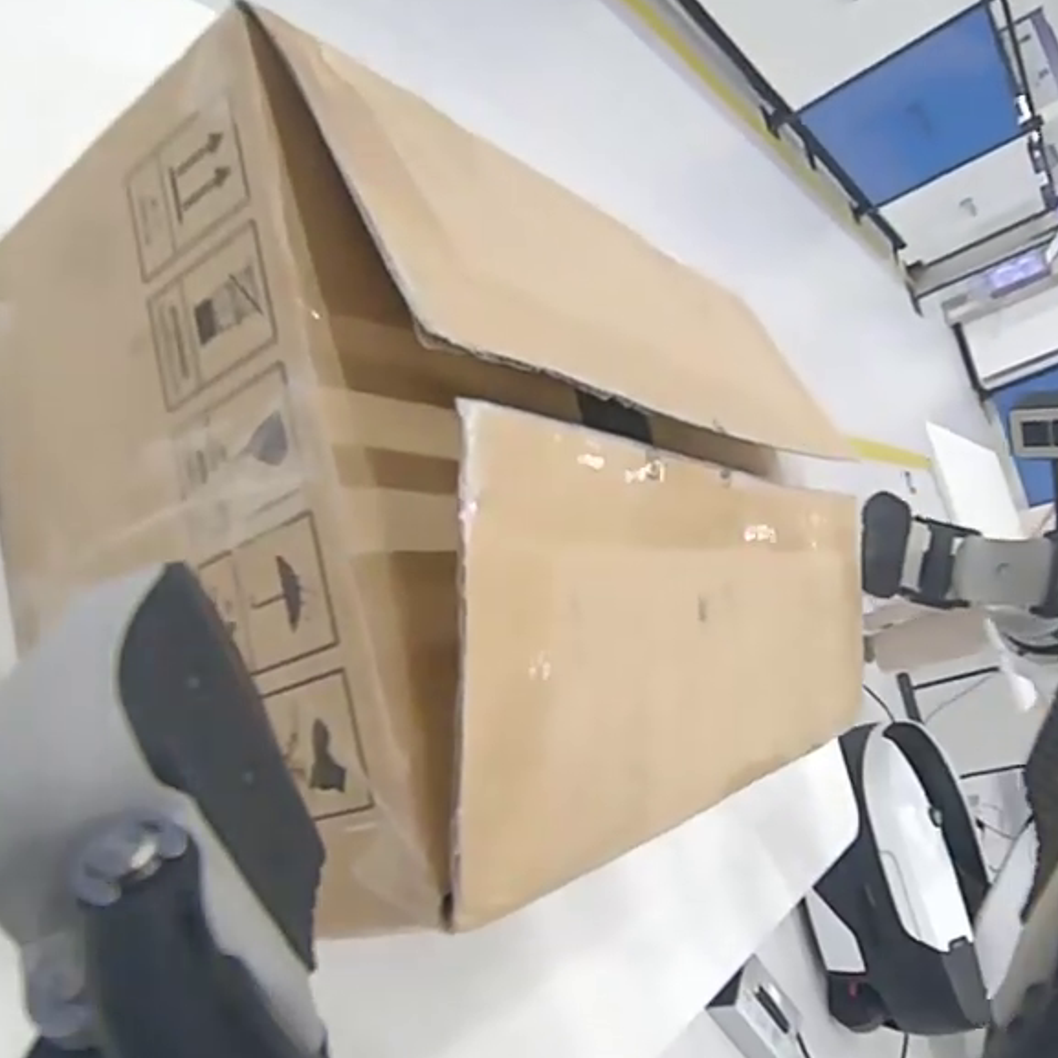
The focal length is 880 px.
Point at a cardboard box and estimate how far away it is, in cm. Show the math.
Location: (628, 611)
Opposite edges: (68, 177), (724, 796)
Size in pixels = sqrt((724 - 68)**2 + (796 - 177)**2) = 902 px
Physical size ~ 28.7 cm
Distance from the camera = focal length * physical size / size in pixels = 880 * 28.7 / 902 = 28.0 cm
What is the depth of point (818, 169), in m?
4.419
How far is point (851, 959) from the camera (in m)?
2.023
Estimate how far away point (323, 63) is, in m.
0.232
